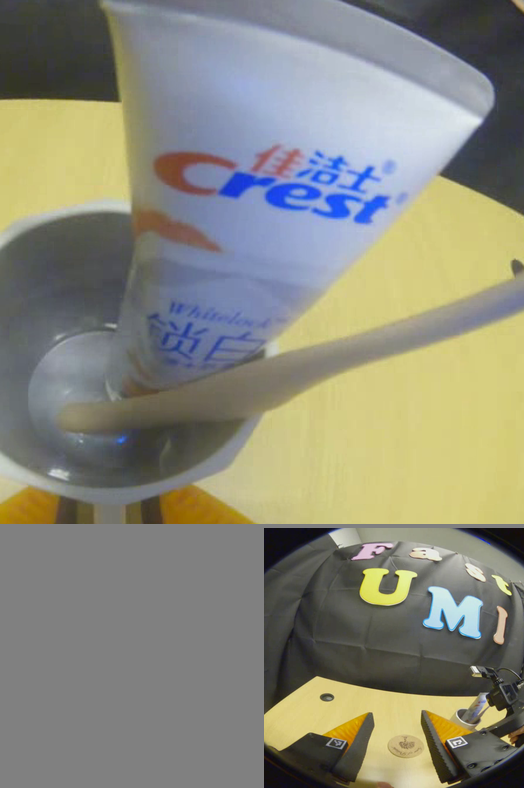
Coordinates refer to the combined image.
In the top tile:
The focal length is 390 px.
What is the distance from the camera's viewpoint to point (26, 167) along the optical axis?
0.24m

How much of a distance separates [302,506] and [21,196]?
0.28 meters

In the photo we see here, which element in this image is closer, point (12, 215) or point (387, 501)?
point (387, 501)

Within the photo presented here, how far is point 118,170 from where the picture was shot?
264mm

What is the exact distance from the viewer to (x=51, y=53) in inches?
13.88

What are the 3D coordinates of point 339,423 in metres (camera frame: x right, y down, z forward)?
(0.052, 0.100, 0.198)

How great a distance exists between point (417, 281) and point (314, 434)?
0.17m

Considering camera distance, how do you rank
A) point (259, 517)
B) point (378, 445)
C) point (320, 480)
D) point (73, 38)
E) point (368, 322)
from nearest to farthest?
point (259, 517), point (320, 480), point (378, 445), point (368, 322), point (73, 38)

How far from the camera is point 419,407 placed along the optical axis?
22.6cm

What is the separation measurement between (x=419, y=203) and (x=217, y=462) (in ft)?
1.24

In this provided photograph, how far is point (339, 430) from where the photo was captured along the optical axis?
196 mm

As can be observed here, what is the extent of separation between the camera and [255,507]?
15.3 cm

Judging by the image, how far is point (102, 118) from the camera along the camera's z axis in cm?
30.3

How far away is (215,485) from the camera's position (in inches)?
6.06

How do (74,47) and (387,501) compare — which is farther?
(74,47)

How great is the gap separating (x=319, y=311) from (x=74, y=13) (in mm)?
439

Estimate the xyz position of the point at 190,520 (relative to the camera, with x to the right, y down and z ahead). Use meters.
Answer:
(-0.013, 0.088, 0.089)
